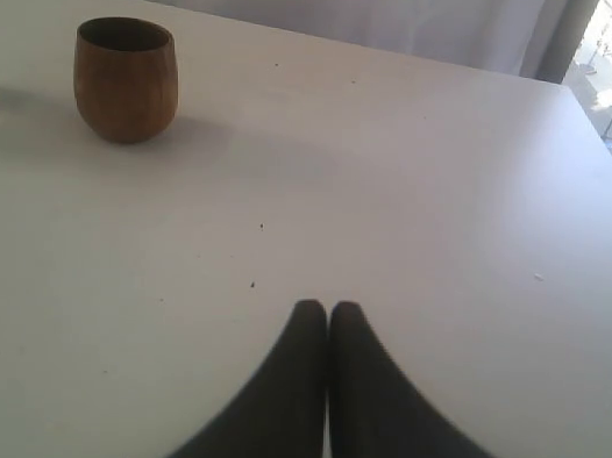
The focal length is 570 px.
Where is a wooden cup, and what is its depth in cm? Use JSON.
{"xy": [127, 79], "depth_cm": 40.6}
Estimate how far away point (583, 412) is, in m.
0.310
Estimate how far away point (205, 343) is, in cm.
30.8
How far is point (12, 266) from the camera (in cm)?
33.1
